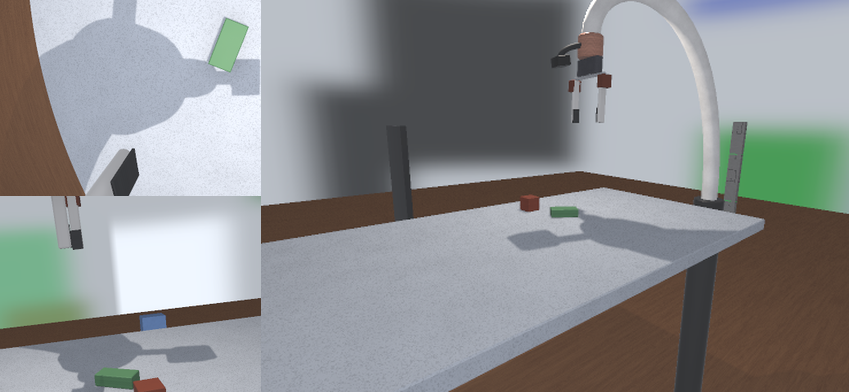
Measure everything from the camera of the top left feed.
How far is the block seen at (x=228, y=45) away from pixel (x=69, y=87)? The vector from the block seen at (x=228, y=45) to pixel (x=69, y=87) has a length of 29.9 centimetres.
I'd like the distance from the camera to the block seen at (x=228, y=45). The block seen at (x=228, y=45) lies at roughly 32.1 centimetres from the camera.
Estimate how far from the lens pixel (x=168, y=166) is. From where the picture was taken, pixel (x=168, y=166) is about 43.6 centimetres away.
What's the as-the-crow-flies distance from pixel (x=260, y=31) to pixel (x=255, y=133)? As the crow flies, pixel (x=260, y=31) to pixel (x=255, y=133) is 17.0 centimetres.
